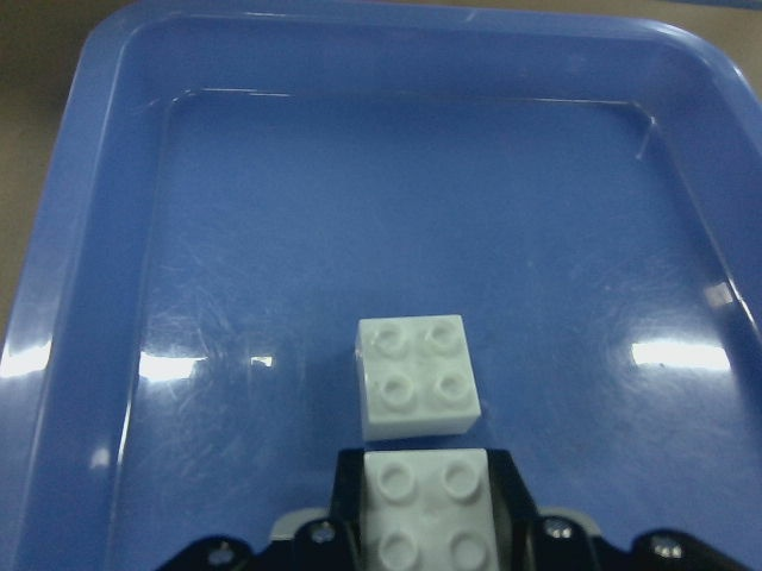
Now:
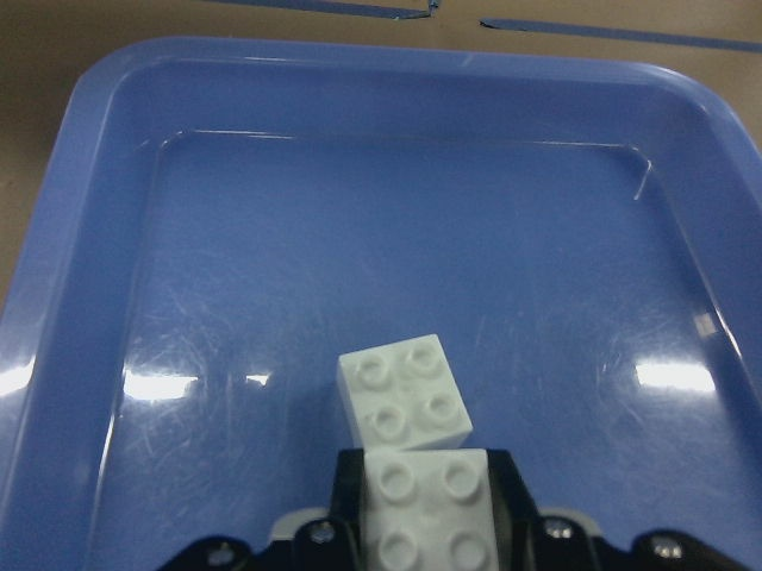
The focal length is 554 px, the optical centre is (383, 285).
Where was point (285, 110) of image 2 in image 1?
[295, 67]
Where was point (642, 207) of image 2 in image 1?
[646, 167]
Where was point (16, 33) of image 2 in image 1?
out of view
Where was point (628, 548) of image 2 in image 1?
on the gripper
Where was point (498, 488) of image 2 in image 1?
on the gripper
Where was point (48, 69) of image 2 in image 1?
[56, 28]
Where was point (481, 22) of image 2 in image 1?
out of view
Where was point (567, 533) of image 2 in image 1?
on the gripper
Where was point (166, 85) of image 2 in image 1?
[177, 40]
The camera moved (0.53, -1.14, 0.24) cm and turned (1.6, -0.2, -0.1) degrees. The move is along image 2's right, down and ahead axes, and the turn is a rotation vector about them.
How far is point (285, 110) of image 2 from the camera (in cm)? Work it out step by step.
In image 1: (295, 67)
Lens distortion: small
Corrected for the turn = (295, 67) rotated by (-1.6, 0.2, 0.1) degrees = (298, 85)
Disparity in y = 85 - 110 = -25 px
Pixels from centre = 85 - 285 = -200 px
Depth = (focal length * move down - pixels from centre * move ahead) / disparity = (554 * (-1.14) - (-200) * 0.24) / (-25) = (-631.56 - (-48)) / (-25) = -583.56 / (-25) = 23.3 cm
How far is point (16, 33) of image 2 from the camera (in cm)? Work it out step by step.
In image 1: out of view, so can't triangulate
Depth by eye ~ 25.9 cm
